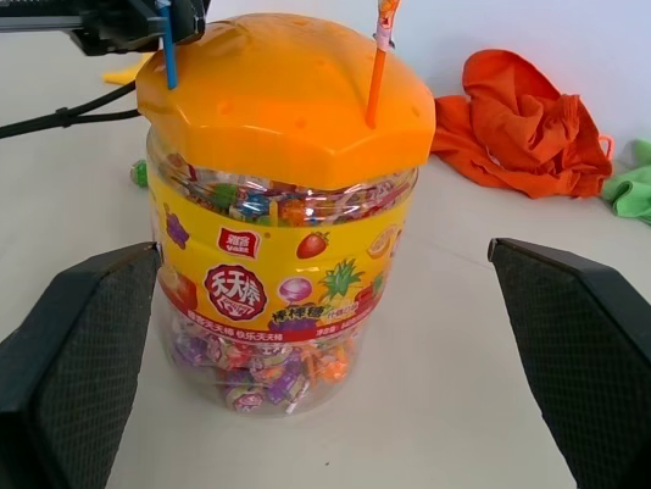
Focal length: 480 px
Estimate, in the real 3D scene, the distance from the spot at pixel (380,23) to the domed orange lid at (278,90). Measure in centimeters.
About 4.5cm
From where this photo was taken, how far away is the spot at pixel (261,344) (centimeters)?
About 25.0cm
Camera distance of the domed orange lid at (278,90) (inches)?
About 7.3in
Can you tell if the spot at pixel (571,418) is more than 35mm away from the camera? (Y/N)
Y
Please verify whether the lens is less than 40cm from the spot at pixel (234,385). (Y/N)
Y
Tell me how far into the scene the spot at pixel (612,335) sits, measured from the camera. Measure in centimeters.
About 6.7cm
